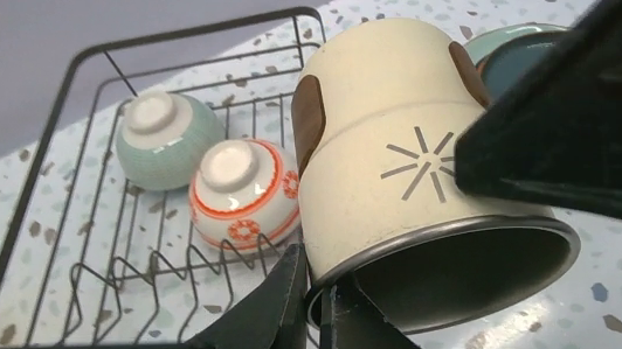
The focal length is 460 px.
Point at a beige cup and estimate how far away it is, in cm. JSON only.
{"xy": [388, 95], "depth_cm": 12.7}
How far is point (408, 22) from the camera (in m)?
0.148
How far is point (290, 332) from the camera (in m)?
0.083
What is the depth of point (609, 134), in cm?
7.5
